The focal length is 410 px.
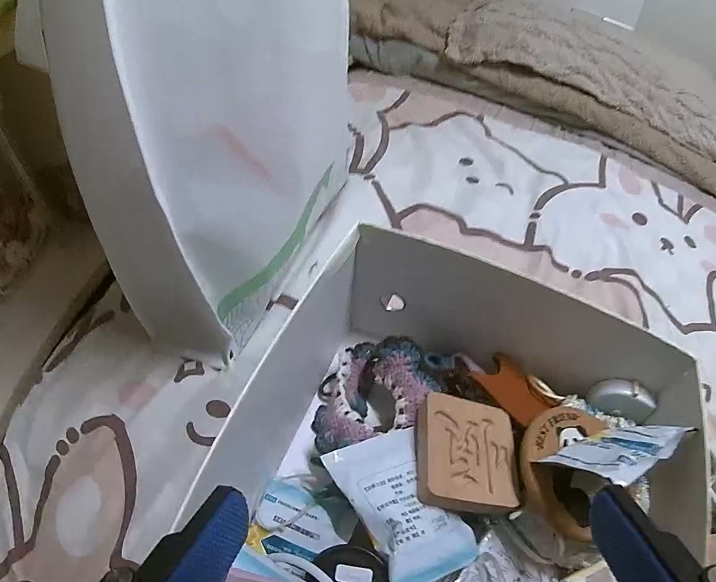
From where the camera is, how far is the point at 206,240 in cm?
25.2

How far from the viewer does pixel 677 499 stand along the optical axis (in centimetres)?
17.3

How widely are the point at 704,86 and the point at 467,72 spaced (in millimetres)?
554

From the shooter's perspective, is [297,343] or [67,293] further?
[67,293]

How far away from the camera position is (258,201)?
279mm

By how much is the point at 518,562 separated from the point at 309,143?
1.099ft

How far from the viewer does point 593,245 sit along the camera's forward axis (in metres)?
0.440

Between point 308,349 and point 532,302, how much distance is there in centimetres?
15.0

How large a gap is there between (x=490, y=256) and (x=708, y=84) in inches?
31.62

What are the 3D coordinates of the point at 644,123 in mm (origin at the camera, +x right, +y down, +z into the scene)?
(502, -344, 584)

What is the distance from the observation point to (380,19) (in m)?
0.684

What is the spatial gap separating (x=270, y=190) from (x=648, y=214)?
0.518 metres

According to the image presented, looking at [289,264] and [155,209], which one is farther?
[289,264]

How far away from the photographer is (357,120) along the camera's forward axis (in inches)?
22.83

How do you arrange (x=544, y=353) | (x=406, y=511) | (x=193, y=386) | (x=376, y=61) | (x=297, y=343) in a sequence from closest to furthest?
(x=406, y=511) < (x=297, y=343) < (x=544, y=353) < (x=193, y=386) < (x=376, y=61)

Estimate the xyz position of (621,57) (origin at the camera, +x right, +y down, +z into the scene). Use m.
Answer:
(0.479, -0.497, 0.594)

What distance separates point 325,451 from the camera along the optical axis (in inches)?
9.78

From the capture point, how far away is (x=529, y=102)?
25.54 inches

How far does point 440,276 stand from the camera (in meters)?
0.277

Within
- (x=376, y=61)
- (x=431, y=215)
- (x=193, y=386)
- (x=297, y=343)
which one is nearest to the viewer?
(x=297, y=343)

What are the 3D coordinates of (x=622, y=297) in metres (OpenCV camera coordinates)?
(0.290, -0.005, 0.391)

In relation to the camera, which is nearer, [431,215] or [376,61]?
[431,215]

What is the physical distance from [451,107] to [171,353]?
553 mm
